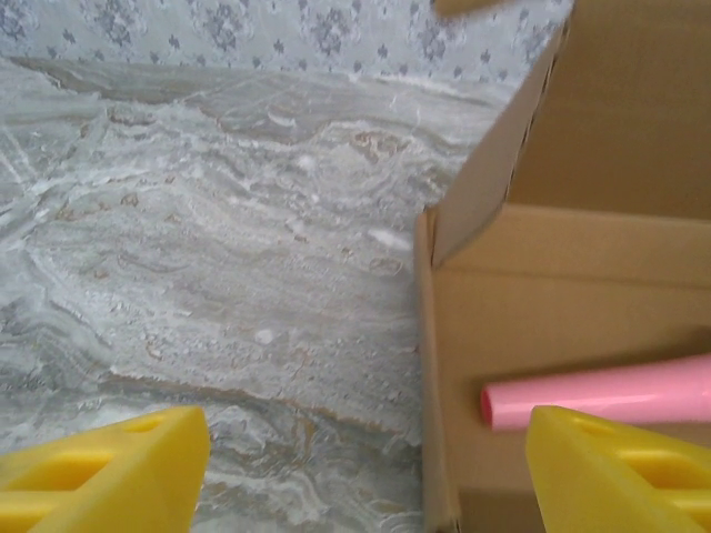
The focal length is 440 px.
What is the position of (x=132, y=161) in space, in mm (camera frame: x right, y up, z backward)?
(-191, 89, -363)

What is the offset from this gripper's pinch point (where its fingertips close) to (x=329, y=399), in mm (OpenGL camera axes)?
(-18, -37, -144)

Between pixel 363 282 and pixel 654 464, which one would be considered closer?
pixel 654 464

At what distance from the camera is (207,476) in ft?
0.68

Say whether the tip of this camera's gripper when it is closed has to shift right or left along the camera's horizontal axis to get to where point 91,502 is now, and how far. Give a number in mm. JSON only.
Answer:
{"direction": "left", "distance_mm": 37}

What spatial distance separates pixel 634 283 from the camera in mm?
270

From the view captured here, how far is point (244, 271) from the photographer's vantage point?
0.29 metres

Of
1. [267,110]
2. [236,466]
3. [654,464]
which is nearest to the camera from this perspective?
[654,464]

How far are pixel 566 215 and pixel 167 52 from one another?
466mm

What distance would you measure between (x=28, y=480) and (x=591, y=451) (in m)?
0.09

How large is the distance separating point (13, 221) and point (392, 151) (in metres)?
0.30

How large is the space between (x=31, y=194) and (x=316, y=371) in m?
0.27

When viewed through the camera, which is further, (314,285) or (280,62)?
(280,62)

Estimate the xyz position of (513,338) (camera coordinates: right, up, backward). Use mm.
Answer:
(88, -41, -252)

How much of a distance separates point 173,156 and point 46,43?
274mm

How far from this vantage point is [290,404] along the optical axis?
0.767 feet

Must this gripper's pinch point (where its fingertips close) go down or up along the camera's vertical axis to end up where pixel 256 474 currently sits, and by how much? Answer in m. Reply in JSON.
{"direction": "down", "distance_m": 0.066}

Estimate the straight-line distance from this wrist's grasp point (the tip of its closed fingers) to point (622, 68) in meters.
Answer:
0.13

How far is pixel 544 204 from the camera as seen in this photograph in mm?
240

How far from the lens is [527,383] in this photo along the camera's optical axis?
221 millimetres

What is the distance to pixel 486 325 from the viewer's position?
10.02 inches

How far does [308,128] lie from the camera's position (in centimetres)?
40.6

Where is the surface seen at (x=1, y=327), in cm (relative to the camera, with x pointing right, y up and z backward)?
(-21.3, -3.6, -25.6)

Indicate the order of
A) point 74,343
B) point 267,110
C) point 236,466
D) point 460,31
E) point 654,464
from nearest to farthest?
point 654,464
point 236,466
point 74,343
point 267,110
point 460,31

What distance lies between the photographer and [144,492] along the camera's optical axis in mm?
69

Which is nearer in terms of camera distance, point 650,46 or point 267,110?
point 650,46

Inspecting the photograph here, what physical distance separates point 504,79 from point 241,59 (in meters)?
0.30
